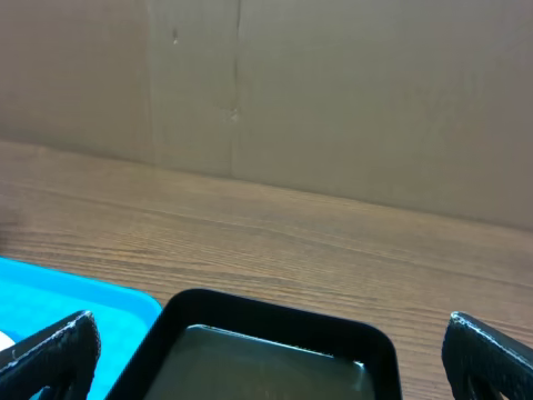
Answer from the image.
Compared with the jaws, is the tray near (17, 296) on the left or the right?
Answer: Left.
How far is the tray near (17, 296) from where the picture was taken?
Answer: 342 millimeters.
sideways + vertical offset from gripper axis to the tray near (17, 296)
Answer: Left by 242 millimeters / down by 156 millimeters.
